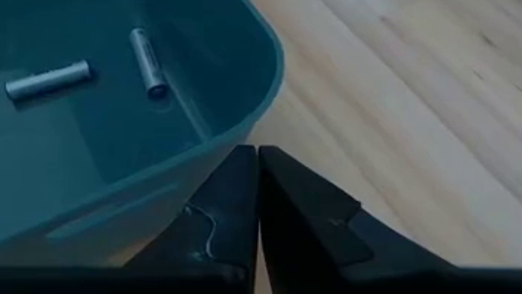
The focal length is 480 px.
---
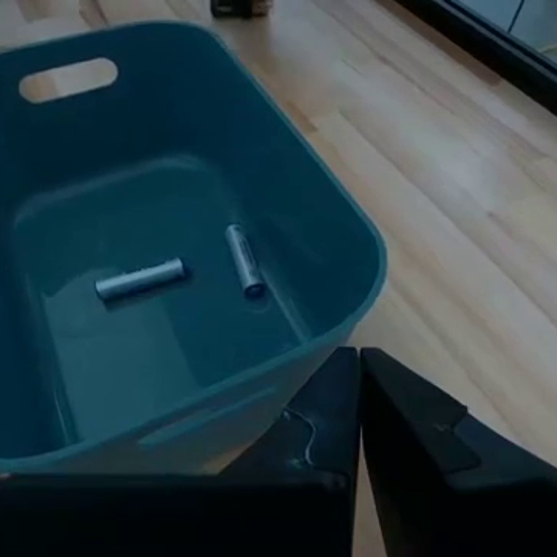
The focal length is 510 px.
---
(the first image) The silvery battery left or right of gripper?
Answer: Left
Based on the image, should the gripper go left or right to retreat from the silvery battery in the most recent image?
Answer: Right
